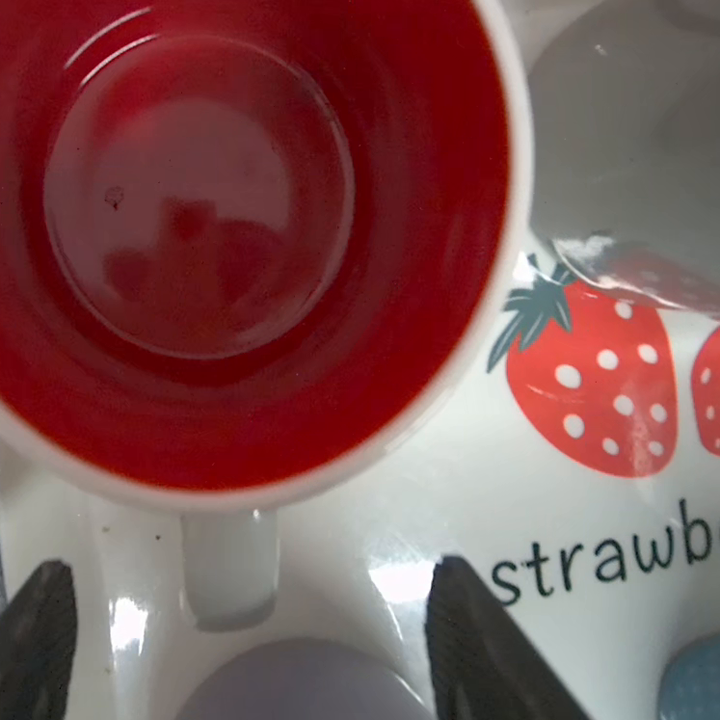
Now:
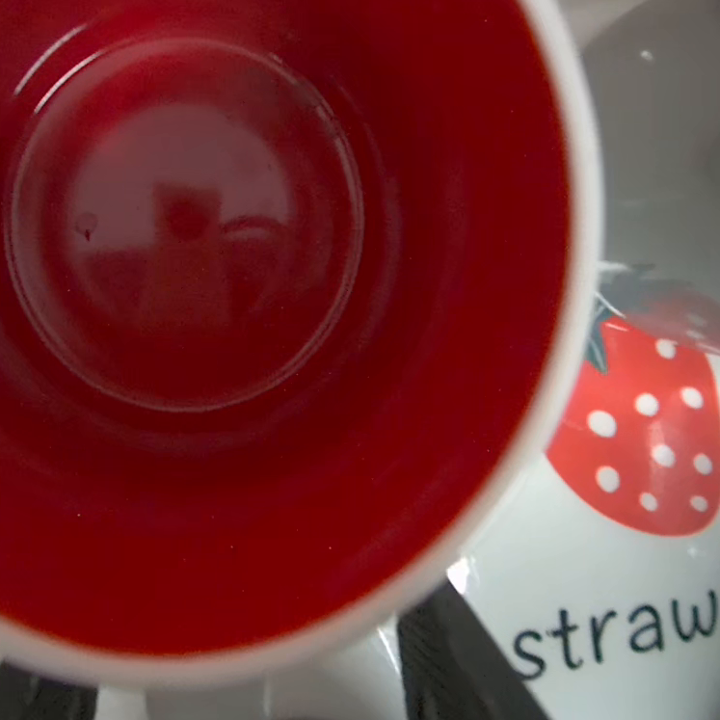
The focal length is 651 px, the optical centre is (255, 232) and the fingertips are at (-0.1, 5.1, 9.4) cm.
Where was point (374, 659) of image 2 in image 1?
[364, 586]
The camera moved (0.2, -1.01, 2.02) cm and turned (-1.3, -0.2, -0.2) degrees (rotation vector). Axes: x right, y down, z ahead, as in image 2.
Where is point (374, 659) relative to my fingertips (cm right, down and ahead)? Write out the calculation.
Match in image 1: (364, 586)
Lens distortion: small
Without the rotation = (364, 586) rotated by (1.3, 0.2, 0.2) degrees = (364, 568)
Parallax in y = 568 − 659 = -91 px
Pixels from centre = 568 − 232 = 336 px
Depth = (focal length × move down − pixels from centre × move ahead) ÷ parallax = (651 × (-1.01) − 336 × 2.02) ÷ (-91) = (-657.51 − 678.72) ÷ (-91) = -1336.23 ÷ (-91) = 14.7 cm
Right of the camera ≈ 2.7 cm
Down from the camera ≈ 9.1 cm
From the fingertips = (right, down, depth) − fingertips = (2.7, 9.1, 14.7) − (-0.1, 5.1, 9.4) = (2.8, 4.0, 5.3) cm
Between the fingers? no
